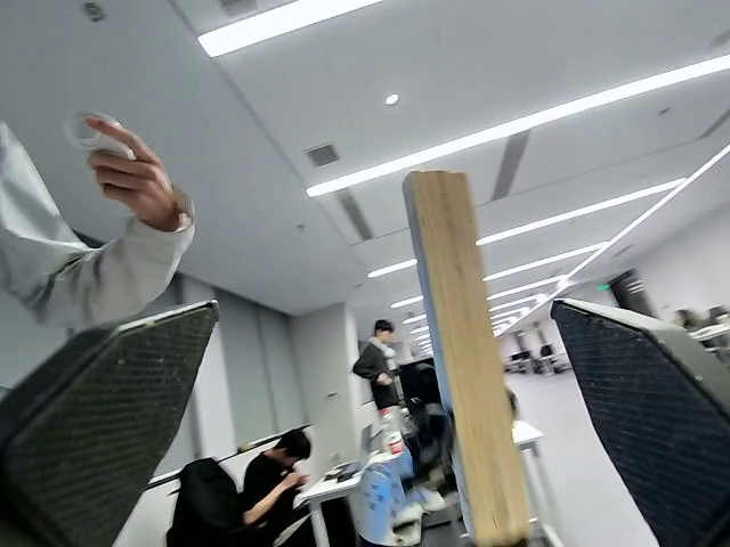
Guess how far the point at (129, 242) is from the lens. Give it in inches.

19.0

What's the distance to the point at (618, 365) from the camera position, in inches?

2.8

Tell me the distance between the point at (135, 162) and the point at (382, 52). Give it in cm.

173.8

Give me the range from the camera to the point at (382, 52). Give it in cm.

174.3

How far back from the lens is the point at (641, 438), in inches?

2.6

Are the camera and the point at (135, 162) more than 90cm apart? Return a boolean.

False

